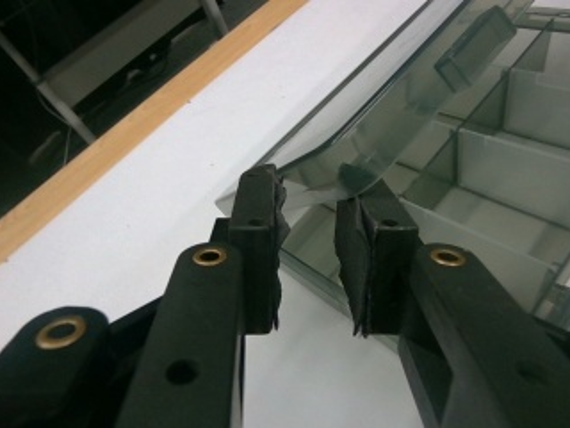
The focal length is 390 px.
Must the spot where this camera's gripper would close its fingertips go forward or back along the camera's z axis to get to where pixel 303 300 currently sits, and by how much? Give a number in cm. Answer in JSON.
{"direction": "forward", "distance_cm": 9.2}

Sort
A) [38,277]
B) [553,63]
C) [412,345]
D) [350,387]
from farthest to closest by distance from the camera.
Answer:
[38,277], [553,63], [350,387], [412,345]

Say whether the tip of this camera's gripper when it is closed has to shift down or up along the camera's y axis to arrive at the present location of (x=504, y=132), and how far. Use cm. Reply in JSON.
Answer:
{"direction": "up", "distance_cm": 4.2}

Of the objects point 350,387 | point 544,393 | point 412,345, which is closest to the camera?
point 544,393

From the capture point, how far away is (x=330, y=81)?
311 millimetres

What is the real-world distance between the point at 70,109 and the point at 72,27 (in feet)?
1.05

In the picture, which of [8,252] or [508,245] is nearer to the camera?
[508,245]

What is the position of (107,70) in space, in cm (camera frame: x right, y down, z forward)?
(-70.7, -57.3, 153.0)

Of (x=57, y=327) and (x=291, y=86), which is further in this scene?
(x=291, y=86)

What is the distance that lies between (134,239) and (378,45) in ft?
0.81

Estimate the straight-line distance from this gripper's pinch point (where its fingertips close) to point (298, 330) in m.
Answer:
0.10

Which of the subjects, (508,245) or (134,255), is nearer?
(508,245)

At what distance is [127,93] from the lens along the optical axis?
1908 mm

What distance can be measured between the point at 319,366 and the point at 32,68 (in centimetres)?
153.5

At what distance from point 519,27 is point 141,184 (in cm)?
27.5

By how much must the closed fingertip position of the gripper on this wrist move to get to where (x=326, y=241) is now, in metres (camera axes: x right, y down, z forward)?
(0.020, 0.020, 0.108)

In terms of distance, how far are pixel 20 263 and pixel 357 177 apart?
11.71 inches

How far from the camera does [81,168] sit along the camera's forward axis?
385 millimetres

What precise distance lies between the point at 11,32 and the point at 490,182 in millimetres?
1572

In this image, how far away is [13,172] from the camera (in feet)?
4.67

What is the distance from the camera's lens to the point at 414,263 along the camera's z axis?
0.246 ft

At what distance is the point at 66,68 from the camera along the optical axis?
1.40m

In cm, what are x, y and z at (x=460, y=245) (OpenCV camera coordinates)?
(7.1, 1.3, 15.7)

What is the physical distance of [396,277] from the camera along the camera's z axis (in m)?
0.08

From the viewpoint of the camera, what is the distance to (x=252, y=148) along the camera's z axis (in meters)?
0.29

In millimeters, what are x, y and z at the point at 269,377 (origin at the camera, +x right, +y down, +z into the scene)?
(-7, 76, 181)

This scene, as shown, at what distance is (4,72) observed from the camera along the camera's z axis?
128.2cm
